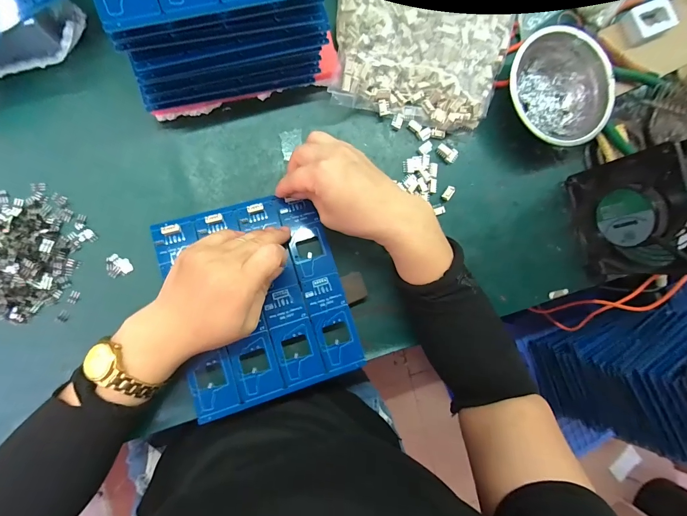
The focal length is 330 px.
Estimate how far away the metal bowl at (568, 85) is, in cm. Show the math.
Endpoints: (561, 24), (561, 147)
True span: about 14.0 cm
Apparent span = 147 - 24 = 123 px
Depth = focal length * true span / apparent span = 330 * 14.0 / 123 = 37.6 cm
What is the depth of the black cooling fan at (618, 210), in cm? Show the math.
Endpoints: (662, 143), (661, 273)
True span: about 13.6 cm
Apparent span = sqrt((662 - 661)^2 + (273 - 143)^2) = 130 px
Depth = focal length * true span / apparent span = 330 * 13.6 / 130 = 34.5 cm
